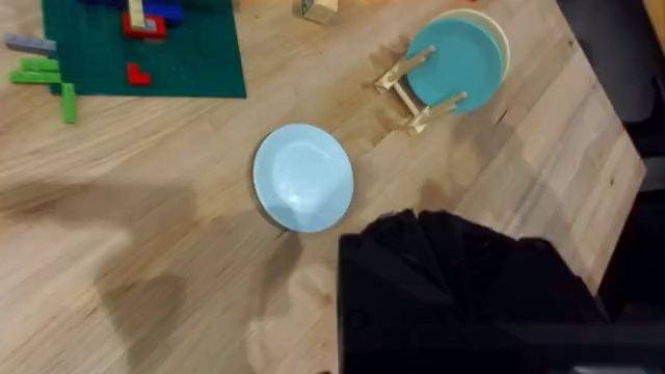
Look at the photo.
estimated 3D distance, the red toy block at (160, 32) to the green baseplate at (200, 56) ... 39 millimetres.
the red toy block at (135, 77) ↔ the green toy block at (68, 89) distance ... 51 millimetres.
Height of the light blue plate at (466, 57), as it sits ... 113 millimetres.
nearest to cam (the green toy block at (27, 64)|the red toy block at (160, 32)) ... The green toy block.
